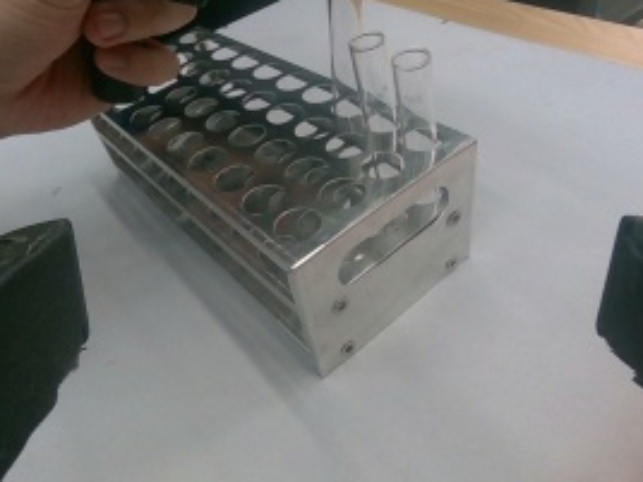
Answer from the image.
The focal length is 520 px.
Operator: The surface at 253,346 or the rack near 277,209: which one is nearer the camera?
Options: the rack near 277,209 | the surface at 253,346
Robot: the rack near 277,209
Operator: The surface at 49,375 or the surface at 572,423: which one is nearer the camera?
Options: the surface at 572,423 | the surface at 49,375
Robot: the surface at 49,375
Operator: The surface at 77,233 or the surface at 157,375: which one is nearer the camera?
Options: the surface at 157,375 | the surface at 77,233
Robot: the surface at 157,375
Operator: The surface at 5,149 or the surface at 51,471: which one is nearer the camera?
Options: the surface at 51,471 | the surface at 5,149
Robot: the surface at 51,471
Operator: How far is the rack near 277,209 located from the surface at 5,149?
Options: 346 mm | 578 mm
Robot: 346 mm
